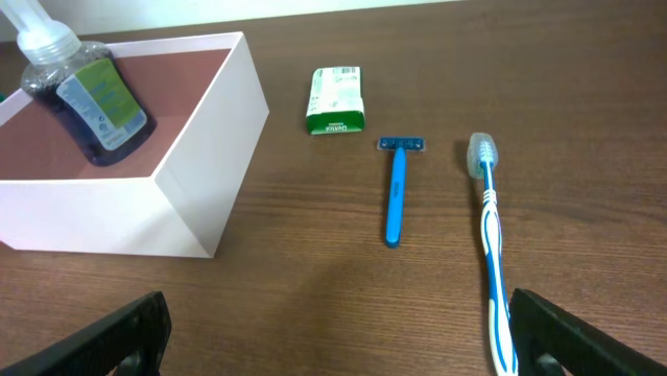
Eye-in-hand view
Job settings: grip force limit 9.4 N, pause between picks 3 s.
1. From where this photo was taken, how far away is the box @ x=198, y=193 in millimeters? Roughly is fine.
240 mm
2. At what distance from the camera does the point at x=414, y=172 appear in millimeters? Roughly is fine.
297 mm
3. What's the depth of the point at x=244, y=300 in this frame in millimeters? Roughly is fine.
238 mm
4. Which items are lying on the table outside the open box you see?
A razor, a toothbrush and a small green and white package.
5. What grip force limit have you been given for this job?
9.4 N
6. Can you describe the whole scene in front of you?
A brown wooden table holds a blue razor, a blue and white toothbrush with a clear head cover, and a small green and white package. On the left, a white box with a brownish inside holds a bottle of dark liquid with a pale pump top. Two dark gripper fingers show at the bottom corners.
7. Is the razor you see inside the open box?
No, the razor is lying on the table.
